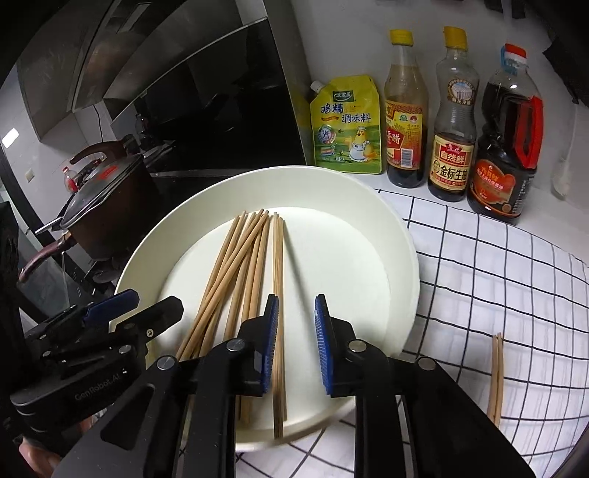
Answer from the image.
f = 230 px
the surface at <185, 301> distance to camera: 23 cm.
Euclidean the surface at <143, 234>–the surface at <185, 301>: 15 cm.
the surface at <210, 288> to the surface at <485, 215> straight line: 37 cm.
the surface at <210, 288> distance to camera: 23 cm.
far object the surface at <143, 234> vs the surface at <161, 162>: The surface at <161, 162>.
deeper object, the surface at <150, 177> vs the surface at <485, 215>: The surface at <150, 177>.
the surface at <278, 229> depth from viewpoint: 27 cm.
